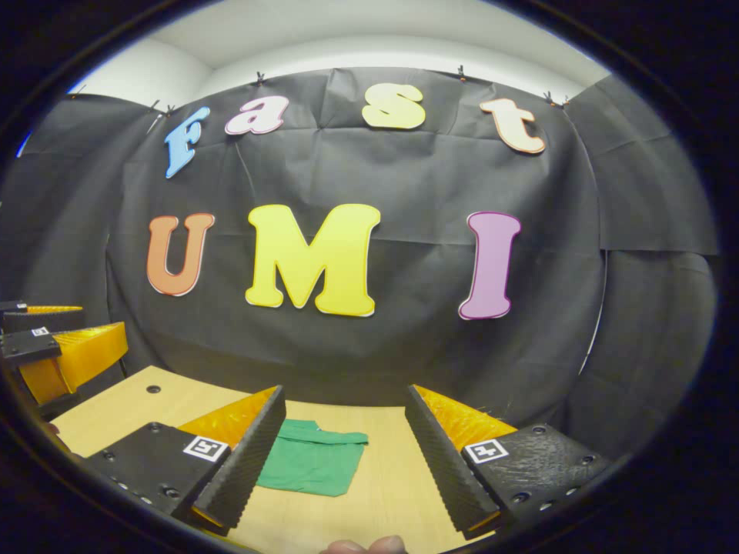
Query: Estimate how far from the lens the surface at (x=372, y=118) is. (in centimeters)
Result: It's roughly 65.5 centimeters from the lens.
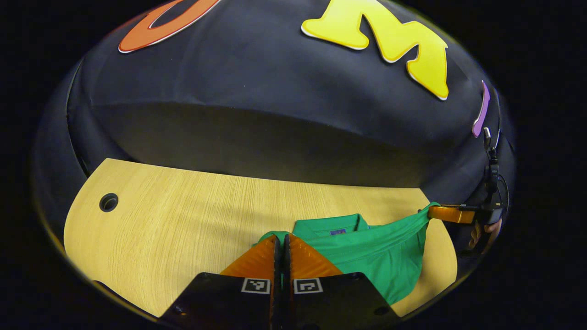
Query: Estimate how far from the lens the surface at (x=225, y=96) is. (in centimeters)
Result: It's roughly 17.0 centimeters from the lens.
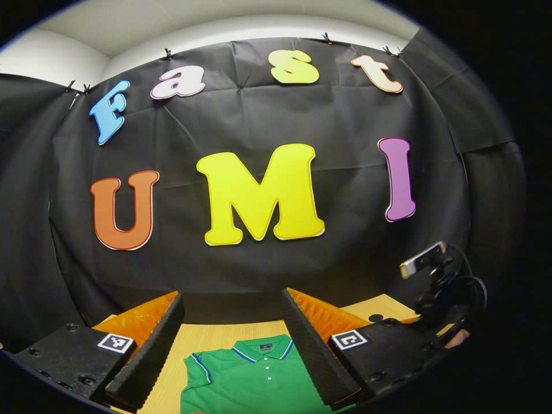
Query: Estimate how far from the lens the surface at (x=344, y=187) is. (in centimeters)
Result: It's roughly 57.8 centimeters from the lens.
